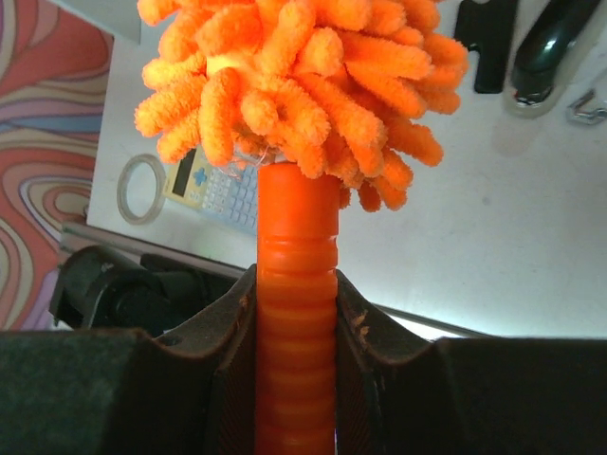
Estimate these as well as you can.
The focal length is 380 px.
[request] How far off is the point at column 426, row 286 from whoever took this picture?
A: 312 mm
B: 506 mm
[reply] A: 312 mm
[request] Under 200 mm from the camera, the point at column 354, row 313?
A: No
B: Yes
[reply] B: Yes
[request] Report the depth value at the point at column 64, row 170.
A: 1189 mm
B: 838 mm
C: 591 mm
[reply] C: 591 mm
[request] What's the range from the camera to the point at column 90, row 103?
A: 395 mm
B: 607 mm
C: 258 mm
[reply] B: 607 mm
